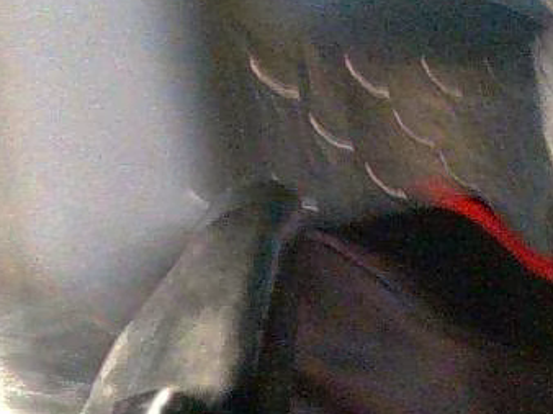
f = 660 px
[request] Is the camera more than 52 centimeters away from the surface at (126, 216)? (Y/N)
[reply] N
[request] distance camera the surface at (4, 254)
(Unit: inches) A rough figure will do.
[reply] 7 inches
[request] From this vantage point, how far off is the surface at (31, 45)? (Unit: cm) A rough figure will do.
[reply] 19 centimeters
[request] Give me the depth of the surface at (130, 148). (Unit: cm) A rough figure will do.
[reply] 21 centimeters
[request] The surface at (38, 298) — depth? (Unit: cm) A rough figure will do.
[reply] 19 centimeters
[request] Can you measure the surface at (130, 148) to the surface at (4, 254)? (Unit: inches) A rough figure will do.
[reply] 2 inches
